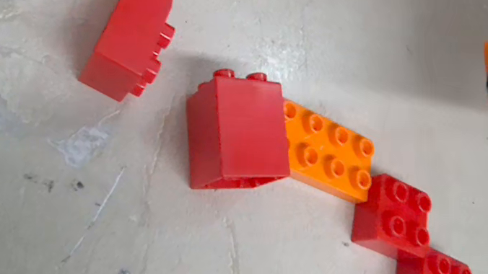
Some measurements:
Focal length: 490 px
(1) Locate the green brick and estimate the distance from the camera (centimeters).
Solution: Not found
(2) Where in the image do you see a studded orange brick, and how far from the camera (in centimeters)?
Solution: (328, 150), 24.0 cm
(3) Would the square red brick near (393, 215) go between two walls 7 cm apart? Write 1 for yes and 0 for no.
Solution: 1
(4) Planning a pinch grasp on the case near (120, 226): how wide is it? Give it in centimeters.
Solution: Not found
